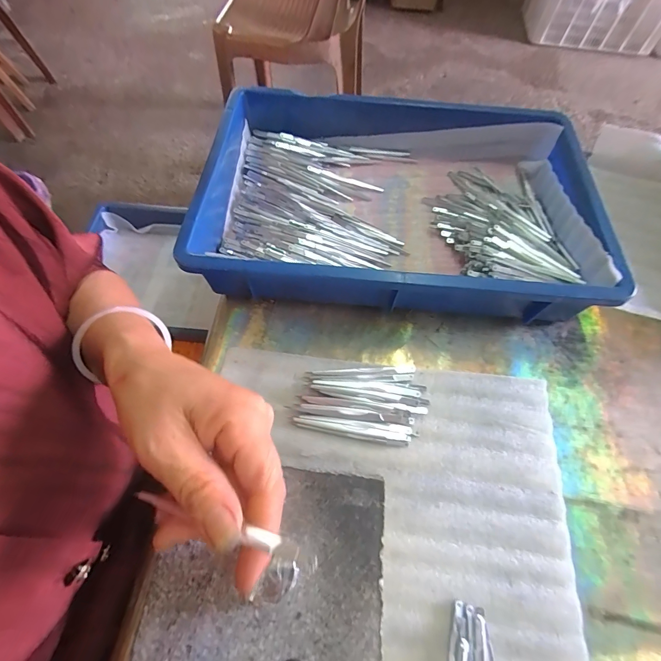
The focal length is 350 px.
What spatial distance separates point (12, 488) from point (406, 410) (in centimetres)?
27.8

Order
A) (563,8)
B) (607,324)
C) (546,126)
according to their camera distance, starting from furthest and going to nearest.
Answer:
(563,8) > (546,126) > (607,324)

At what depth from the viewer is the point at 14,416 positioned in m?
0.188

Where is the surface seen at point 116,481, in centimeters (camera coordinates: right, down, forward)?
(-14.4, 10.1, 23.8)

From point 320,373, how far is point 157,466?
8.03 inches

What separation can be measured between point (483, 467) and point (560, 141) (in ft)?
1.324

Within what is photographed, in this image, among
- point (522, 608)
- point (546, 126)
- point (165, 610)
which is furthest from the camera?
point (546, 126)

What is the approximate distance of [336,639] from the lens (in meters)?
0.216

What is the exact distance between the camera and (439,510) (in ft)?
0.982

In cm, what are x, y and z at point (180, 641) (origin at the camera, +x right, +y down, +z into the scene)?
(-9.1, 18.9, 21.5)

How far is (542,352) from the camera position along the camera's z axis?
0.377 m

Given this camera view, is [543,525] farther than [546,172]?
No

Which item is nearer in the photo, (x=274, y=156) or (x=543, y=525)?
(x=543, y=525)

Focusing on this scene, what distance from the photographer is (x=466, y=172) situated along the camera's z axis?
0.486 metres

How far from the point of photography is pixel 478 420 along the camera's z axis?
1.105 ft

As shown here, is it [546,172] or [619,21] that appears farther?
[619,21]

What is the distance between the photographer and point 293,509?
24.8 cm

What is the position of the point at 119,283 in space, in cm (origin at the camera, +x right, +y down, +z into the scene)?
(-18.7, -4.2, 31.3)

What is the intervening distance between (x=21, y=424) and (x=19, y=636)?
102mm

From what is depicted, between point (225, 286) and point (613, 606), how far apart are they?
431mm

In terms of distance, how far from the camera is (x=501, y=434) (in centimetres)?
33.0

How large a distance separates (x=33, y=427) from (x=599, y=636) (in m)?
0.413

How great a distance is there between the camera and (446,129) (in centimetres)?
46.3
